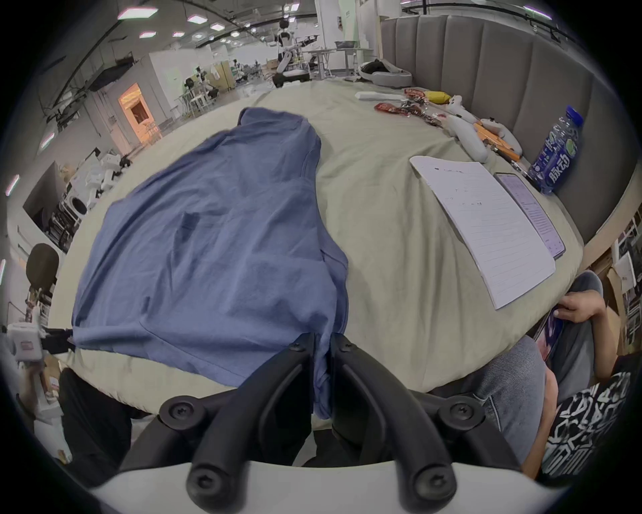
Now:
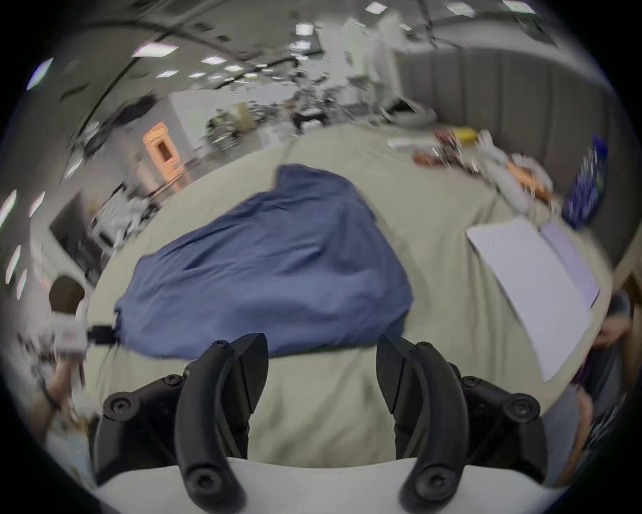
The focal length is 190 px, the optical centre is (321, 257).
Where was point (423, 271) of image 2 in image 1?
[359, 183]
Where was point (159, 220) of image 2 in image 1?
[129, 173]
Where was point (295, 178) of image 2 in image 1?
[257, 118]
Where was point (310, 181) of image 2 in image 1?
[270, 120]
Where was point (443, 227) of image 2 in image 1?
[387, 154]
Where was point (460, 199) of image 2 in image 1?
[412, 138]
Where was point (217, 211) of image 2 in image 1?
[183, 154]
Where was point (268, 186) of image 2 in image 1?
[232, 129]
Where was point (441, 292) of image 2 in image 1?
[374, 199]
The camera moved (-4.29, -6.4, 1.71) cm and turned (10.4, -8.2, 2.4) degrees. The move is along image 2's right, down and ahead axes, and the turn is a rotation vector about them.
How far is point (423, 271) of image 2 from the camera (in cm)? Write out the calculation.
Match in image 1: (359, 183)
Lens distortion: too large to triangulate
Estimated depth ≈ 19.0 cm
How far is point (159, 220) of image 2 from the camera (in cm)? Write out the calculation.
Match in image 1: (129, 173)
Lens distortion: too large to triangulate
Estimated depth ≈ 66.6 cm
